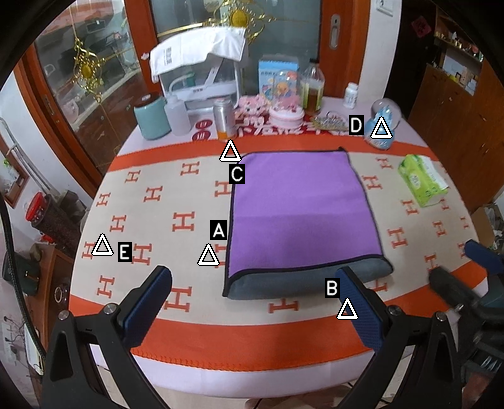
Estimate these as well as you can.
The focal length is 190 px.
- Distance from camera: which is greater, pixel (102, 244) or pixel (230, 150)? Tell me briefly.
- I'd go with pixel (230, 150).
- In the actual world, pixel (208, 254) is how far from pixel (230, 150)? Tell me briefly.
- I get 272 millimeters.
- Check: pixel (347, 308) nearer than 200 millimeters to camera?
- yes
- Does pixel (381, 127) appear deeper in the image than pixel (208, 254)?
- yes
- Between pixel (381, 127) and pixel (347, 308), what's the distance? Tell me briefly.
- The distance is about 548 millimeters.
